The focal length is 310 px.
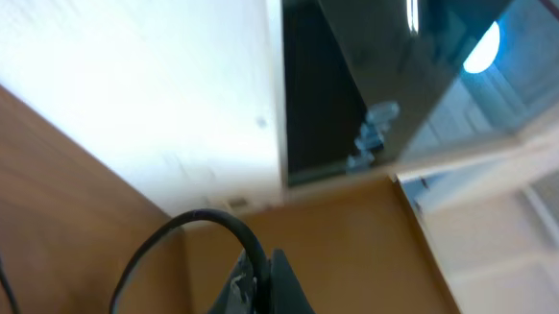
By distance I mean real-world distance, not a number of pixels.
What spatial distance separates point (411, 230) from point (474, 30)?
2.060 ft

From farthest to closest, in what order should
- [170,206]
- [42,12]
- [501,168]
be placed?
[501,168] → [170,206] → [42,12]

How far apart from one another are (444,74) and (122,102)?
2.474 ft

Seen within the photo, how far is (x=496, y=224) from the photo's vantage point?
6.638ft

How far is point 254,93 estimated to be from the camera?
55.4 cm

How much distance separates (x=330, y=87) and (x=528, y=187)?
202.3 centimetres

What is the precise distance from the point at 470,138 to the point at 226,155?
95.5cm

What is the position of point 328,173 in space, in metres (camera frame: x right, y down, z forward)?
(0.173, 0.058, 1.130)

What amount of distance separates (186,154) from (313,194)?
0.58m

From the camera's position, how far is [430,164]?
3.777 feet

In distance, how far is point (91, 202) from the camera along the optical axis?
21.54 inches

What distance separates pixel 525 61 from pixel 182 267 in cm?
117.6

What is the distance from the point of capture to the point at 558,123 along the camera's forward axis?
107.6cm

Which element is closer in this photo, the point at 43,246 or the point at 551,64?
the point at 43,246

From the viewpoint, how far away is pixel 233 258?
106.4cm

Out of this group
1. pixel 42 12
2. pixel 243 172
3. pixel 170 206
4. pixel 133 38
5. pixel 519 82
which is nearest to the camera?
pixel 42 12

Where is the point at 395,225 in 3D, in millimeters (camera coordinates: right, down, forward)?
(386, 228, 1056)

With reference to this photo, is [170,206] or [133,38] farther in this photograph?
[170,206]

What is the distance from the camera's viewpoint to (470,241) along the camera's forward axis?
2.00 metres

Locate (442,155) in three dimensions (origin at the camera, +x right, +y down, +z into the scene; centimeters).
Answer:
(60.0, -0.7, 116.6)

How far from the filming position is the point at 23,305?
1.152ft

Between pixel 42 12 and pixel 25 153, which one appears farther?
pixel 25 153

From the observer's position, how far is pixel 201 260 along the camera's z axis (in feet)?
3.51
